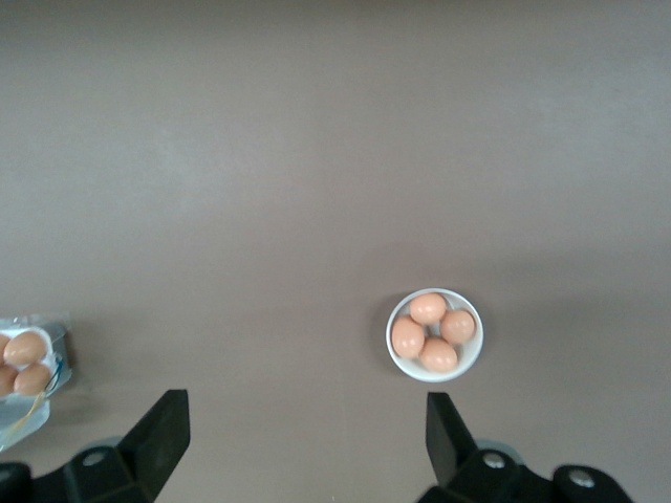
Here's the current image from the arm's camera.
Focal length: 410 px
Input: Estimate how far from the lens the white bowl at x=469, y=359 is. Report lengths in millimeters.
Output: It's about 506 millimetres away.
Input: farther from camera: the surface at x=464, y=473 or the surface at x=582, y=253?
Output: The surface at x=582, y=253, by depth.
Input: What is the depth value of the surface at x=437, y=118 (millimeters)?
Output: Looks like 514 millimetres.
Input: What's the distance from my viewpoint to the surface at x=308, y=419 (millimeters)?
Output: 578 millimetres or so.
